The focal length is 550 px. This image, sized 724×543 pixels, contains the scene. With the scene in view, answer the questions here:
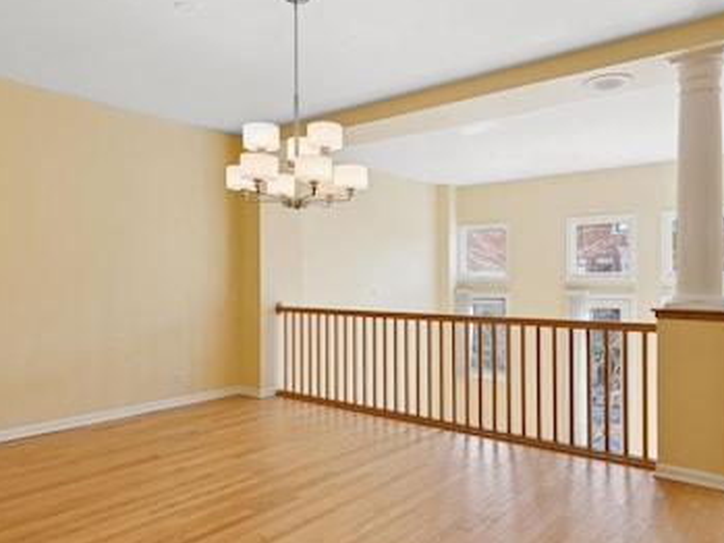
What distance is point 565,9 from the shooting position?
2889mm

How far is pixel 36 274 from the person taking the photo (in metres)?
4.51

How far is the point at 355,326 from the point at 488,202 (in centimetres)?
375

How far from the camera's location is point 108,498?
3.16 meters

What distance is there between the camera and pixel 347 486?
3173 millimetres

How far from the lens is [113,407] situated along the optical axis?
16.1 ft

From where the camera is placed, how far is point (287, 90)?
439 cm

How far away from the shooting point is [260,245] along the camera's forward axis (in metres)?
5.56

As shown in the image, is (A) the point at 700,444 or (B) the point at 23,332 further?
(B) the point at 23,332

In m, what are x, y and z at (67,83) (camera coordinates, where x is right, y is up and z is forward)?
(-2.15, 1.40, 4.42)

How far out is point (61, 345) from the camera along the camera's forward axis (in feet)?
15.2

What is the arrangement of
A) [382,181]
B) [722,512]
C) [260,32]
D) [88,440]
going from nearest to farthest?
[722,512] → [260,32] → [88,440] → [382,181]

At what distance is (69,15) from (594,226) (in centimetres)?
614

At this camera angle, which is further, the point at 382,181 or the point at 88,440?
the point at 382,181

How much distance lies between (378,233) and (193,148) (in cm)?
288

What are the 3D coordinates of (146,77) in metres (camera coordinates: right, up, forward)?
(-1.52, 1.40, 4.23)

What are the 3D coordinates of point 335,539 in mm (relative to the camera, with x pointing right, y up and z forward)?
(-104, -1225, 2527)

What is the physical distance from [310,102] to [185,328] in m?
2.39

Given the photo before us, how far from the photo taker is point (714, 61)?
2.94m

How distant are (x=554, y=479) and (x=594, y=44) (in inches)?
104

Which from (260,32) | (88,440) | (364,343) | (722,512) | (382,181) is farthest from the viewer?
(382,181)

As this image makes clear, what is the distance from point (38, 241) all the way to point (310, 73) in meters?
2.45

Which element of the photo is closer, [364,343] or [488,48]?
[488,48]
